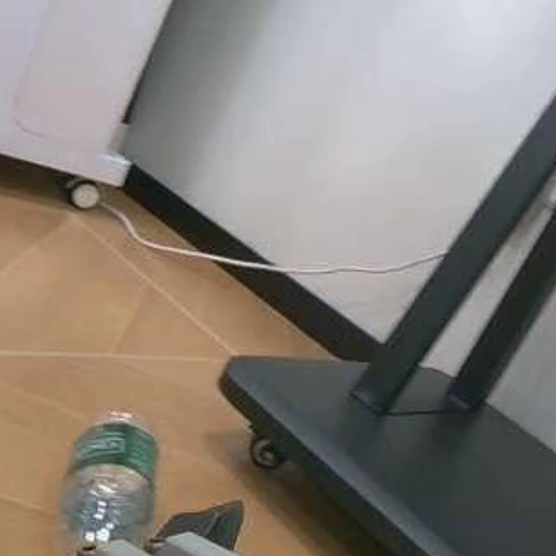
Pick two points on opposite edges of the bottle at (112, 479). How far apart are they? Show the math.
Real size ≈ 5.6 cm
Opposite edges: (65, 475), (155, 483)
Apparent size = √((155 - 65)² + (483 - 475)²) = 90 px
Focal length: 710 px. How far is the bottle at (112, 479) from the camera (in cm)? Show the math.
Distance = focal length × real size / apparent size = 710 × 5.6 / 90 = 44.2 cm
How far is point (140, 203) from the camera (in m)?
1.343
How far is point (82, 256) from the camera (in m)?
0.941
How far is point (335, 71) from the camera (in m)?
1.133
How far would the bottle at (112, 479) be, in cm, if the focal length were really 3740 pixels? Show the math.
Distance = focal length × real size / apparent size = 3740 × 5.6 / 90 = 232.7 cm
